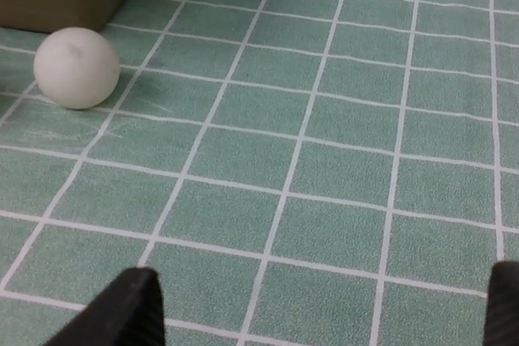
Question: Give me the width of the small white plastic ball at (x=77, y=61), please.
Answer: I'd put it at 39 mm.

Question: Tell me the distance between the camera and the small white plastic ball at (x=77, y=61).
Answer: Somewhere near 355 mm.

